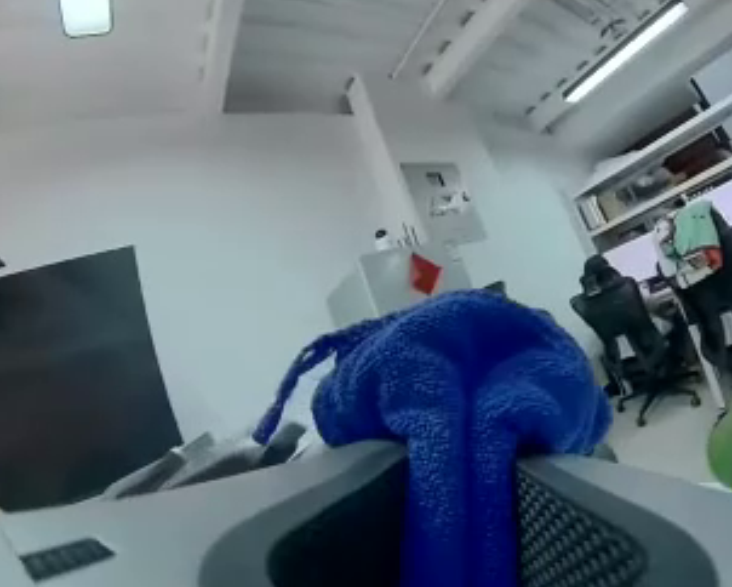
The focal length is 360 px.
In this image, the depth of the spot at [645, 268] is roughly 7.1 feet.
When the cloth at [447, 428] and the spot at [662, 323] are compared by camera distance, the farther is the spot at [662, 323].
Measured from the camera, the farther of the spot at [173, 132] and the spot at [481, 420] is the spot at [173, 132].
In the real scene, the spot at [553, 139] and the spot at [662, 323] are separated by 7.6 feet, point to point.
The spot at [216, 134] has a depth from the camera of 6.5 feet.
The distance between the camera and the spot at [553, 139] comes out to 10.6 feet.
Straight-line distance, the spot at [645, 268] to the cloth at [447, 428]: 9.6 feet.
